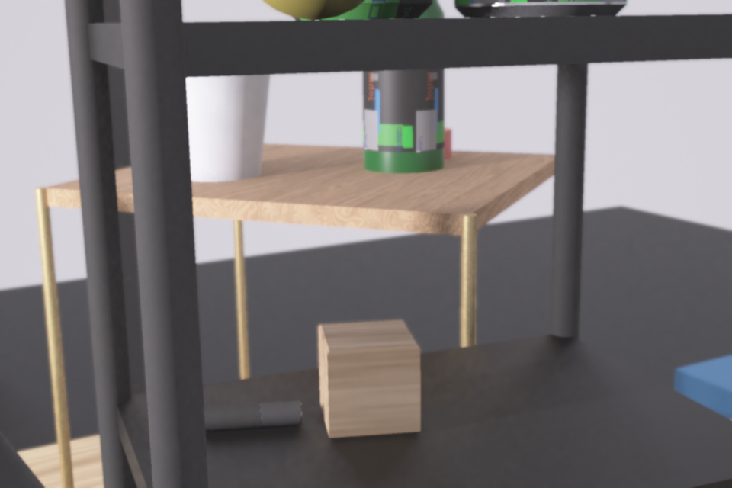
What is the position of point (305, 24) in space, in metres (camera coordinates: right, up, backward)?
(-0.018, 0.064, -0.285)

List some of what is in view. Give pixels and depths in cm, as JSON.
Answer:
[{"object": "block", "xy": [369, 379], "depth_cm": 42.0}]

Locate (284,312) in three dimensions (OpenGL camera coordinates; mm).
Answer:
(-355, -298, -4294)

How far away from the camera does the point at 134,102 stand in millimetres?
268

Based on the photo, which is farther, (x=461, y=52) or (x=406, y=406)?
(x=406, y=406)

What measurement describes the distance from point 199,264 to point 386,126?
4563mm

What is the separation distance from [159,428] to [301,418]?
0.502 feet

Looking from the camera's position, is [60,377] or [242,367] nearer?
[60,377]

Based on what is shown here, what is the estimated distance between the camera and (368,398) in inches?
16.60

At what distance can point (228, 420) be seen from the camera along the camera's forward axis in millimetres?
431

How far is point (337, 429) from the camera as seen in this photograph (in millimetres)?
423

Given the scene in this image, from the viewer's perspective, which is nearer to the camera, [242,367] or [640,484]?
[640,484]

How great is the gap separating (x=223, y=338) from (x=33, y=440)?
3.476ft

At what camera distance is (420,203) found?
23.03 inches

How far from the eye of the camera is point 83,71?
432 millimetres

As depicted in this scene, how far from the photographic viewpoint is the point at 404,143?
0.696 meters

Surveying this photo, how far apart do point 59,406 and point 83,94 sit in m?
0.328

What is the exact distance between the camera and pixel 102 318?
458mm
